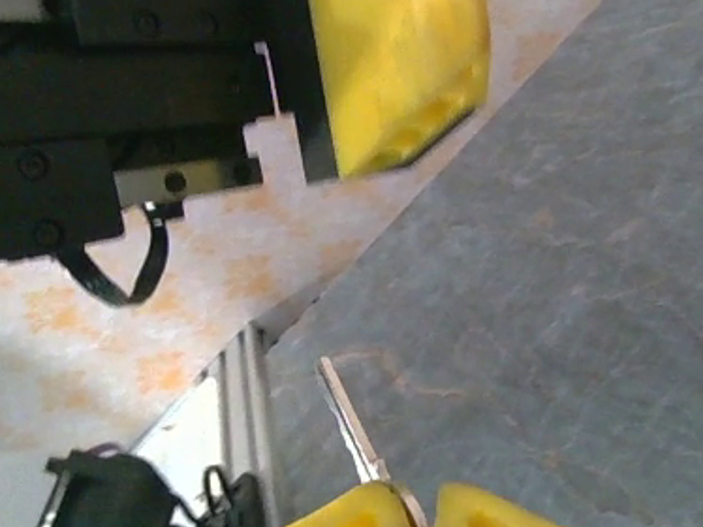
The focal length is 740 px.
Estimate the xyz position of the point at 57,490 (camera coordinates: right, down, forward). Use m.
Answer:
(-0.165, 0.128, 0.435)

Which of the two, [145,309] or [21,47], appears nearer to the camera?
[21,47]

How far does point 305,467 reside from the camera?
54.2cm

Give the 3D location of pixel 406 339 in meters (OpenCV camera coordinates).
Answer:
(0.041, 0.055, 0.536)

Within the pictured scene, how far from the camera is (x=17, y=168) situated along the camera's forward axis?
0.163 metres

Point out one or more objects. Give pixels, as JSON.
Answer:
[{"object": "key", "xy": [356, 430]}]

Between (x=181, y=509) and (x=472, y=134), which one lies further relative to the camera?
(x=472, y=134)

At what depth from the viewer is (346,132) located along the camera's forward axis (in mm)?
185

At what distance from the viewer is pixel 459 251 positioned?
1.804 feet

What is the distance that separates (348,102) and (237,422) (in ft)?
1.703

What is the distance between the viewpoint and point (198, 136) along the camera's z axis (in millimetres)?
199

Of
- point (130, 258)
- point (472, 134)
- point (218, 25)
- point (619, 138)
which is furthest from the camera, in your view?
point (130, 258)

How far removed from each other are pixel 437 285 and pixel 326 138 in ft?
1.207

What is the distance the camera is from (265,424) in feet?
2.034

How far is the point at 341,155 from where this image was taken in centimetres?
18.8

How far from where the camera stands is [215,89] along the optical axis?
19.3cm

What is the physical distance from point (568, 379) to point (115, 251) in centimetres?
47.1

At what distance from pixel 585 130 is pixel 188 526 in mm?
390
